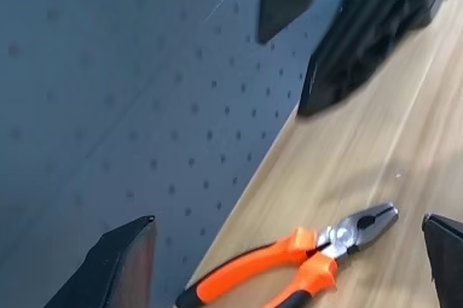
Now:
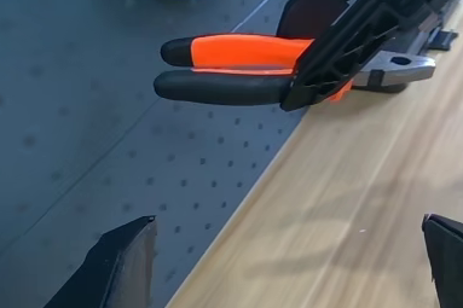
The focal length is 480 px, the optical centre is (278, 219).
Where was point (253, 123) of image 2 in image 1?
[276, 67]
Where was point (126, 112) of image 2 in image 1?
[145, 60]
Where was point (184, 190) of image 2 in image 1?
[210, 143]
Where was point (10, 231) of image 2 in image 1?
[36, 195]
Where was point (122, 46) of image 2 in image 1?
out of view
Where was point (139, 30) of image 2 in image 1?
out of view
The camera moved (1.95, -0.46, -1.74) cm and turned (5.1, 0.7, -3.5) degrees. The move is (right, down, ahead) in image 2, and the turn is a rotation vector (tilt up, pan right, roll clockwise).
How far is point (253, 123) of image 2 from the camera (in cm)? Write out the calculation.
Match in image 1: (276, 67)
Lens distortion: small
Without the rotation = (276, 67) rotated by (-5.1, -0.7, 3.5) degrees = (278, 113)
Disparity in x = 278 - 253 = 25 px
Pixels from centre = 278 - 278 = 0 px
Depth = (focal length * move right - pixels from centre * move ahead) / disparity = (480 * 1.95 - 0 * (-1.74)) / 25 = (936 - 0) / 25 = 936 / 25 = 37.4 cm
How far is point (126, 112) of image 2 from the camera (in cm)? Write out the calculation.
Match in image 1: (145, 60)
Lens distortion: small
Without the rotation = (145, 60) rotated by (-5.1, -0.7, 3.5) degrees = (151, 98)
Disparity in x = 151 - 126 = 25 px
Pixels from centre = 151 - 278 = -127 px
Depth = (focal length * move right - pixels from centre * move ahead) / disparity = (480 * 1.95 - (-127) * (-1.74)) / 25 = (936 - 220.98) / 25 = 715.02 / 25 = 28.6 cm
